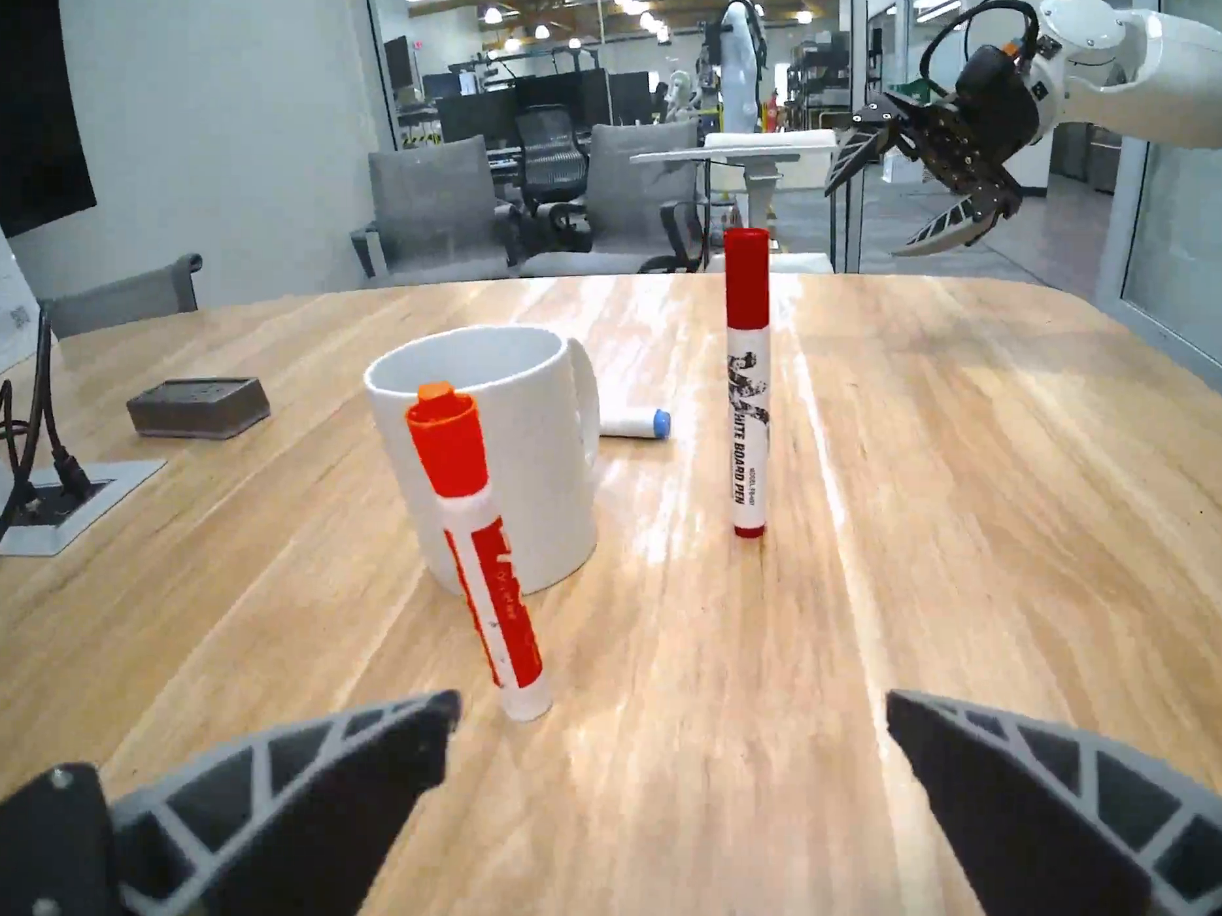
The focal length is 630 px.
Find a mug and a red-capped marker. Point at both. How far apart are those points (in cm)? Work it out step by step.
Mug: at (532, 380), depth ≈ 23.4 cm
Red-capped marker: at (747, 245), depth ≈ 23.0 cm
Gap across the image ≈ 9.4 cm
Depth gap = 23.4 − 23.0 = 0.4 cm
Distance = √(gap across the image² + depth gap²) = √(9.4² + 0.4²) = 9.4 cm
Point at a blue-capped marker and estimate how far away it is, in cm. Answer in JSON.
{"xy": [625, 421], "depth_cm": 38.7}
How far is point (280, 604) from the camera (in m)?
0.28
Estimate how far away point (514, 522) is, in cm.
25.5
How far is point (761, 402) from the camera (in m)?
0.26
